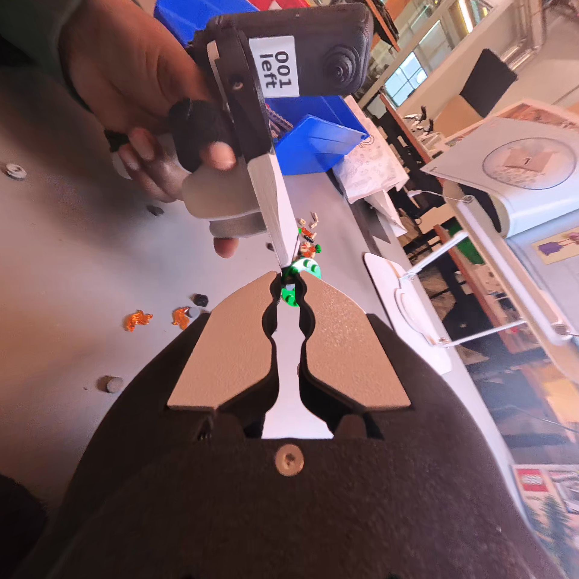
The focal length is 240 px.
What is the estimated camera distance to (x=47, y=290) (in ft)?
0.432

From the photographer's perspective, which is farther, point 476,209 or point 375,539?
point 476,209

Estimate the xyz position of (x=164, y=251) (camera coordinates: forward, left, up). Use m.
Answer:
(0.188, 0.097, 0.029)

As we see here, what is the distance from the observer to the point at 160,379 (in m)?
0.070

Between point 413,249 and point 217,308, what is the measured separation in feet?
7.178

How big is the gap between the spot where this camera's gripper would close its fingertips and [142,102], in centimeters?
13.7

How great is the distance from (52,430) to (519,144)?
497 millimetres

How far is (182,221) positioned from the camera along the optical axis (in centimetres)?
21.3

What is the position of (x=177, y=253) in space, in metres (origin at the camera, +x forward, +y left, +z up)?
(0.194, 0.089, 0.029)

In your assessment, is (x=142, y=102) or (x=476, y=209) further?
(x=476, y=209)

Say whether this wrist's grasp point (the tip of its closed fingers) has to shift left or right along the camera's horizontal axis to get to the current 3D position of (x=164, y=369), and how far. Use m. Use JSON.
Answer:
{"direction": "left", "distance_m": 0.037}

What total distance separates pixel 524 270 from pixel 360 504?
361 millimetres

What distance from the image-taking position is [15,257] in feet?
0.425

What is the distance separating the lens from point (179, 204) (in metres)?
0.219

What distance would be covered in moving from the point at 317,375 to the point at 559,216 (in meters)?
0.400

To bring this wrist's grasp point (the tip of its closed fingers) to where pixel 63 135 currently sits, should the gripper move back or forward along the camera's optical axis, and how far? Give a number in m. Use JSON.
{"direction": "forward", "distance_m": 0.035}

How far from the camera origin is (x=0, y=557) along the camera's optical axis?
0.276 ft

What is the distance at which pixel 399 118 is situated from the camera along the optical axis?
5.815 feet

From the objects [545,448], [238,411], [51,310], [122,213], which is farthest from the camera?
[545,448]

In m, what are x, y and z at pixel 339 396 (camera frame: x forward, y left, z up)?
(0.066, -0.013, -0.029)

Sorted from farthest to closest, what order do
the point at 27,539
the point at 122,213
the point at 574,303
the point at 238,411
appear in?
the point at 574,303
the point at 122,213
the point at 27,539
the point at 238,411

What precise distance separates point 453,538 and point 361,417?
25 mm

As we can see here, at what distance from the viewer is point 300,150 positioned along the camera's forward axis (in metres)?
0.319

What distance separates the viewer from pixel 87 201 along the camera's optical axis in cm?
16.8

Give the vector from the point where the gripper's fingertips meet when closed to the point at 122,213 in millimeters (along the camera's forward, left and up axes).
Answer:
(36, 124, 48)

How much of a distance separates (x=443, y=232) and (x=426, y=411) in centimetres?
177.7
